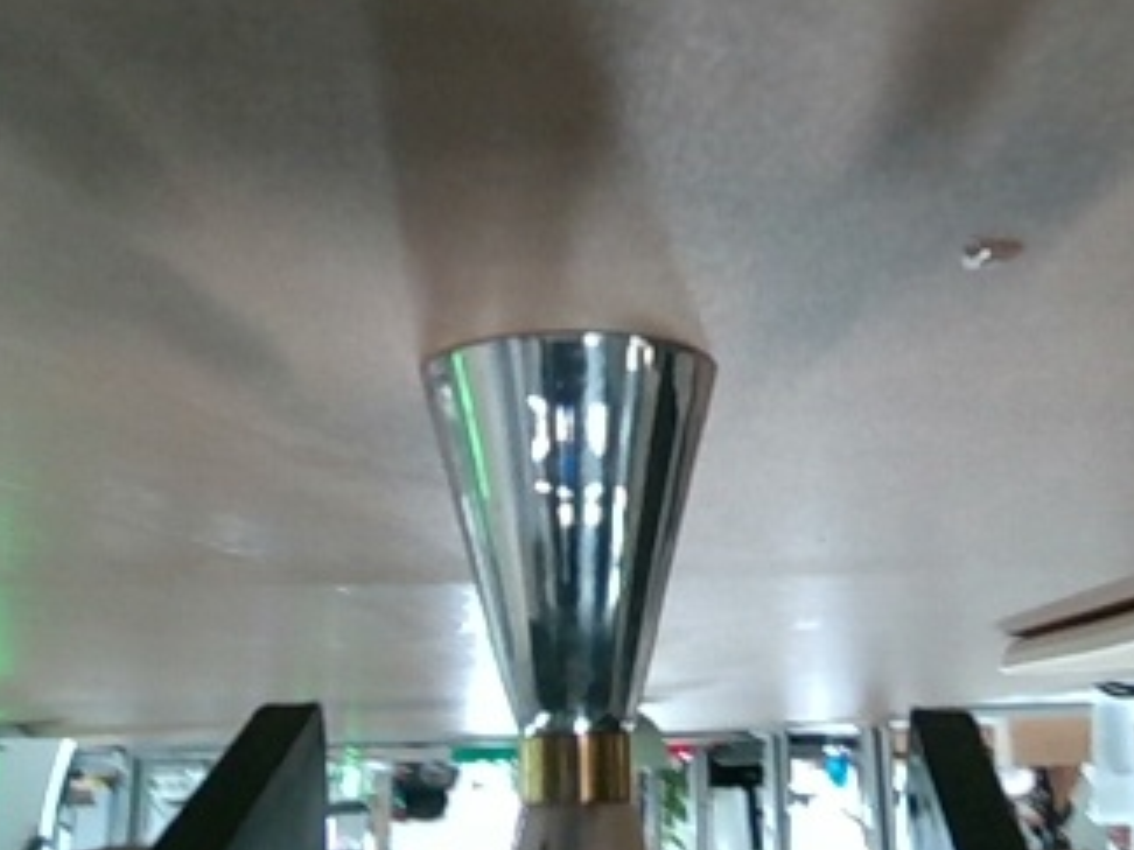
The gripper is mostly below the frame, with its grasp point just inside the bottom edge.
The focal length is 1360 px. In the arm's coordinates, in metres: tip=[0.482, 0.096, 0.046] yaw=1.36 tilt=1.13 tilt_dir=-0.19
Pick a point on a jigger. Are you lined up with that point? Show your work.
Jigger: at (572, 606)
Spot straight below the gripper: (612, 818)
Gap right in the image ~ -0.005 m
Gap up in the image ~ -0.002 m
Image right, in the arm's axes = (cos(yaw), sin(yaw)) = (cos(1.36), sin(1.36)) = (0.209, 0.978)
Image up, in the arm's axes = (-sin(yaw), cos(yaw)) = (-0.978, 0.209)
Move = gap right * image right + gap up * image up = -0.005 * (0.209, 0.978) + (-0.002) * (-0.978, 0.209) = (0.001, -0.005) m
Goal = tip + move = (0.482, 0.096) + (0.001, -0.005) = (0.483, 0.091) m
Distance to move = sqrt(0.001**2 + (-0.005)**2) = 0.005 m
Lined up (within 0.02 m)? 0.005 < 0.02, so yes
